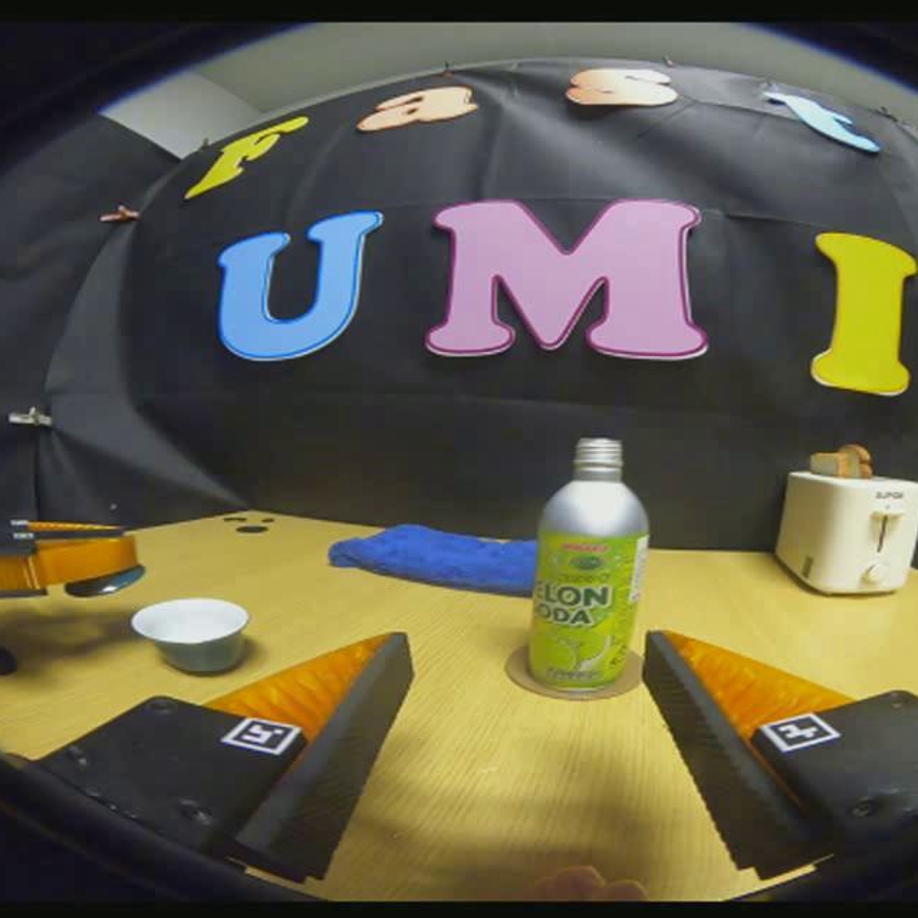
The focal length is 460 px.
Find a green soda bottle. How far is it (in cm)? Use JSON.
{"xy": [591, 578], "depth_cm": 26.0}
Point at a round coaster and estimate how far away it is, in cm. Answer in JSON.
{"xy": [523, 681], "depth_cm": 28.6}
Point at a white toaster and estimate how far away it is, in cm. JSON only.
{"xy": [851, 527], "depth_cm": 42.1}
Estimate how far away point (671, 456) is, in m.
0.607
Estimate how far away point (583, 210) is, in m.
0.533
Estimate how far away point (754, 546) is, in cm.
62.7
